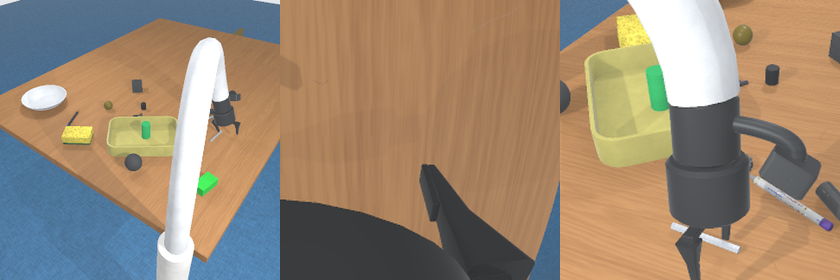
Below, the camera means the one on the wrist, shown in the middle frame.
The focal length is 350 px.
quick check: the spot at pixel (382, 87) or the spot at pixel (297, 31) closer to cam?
the spot at pixel (297, 31)
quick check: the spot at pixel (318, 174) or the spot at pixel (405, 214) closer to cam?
the spot at pixel (318, 174)
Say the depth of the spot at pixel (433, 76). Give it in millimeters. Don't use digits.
one hundred thirty-nine millimetres
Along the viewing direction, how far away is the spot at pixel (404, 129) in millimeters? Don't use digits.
one hundred forty-two millimetres
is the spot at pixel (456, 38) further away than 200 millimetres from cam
no
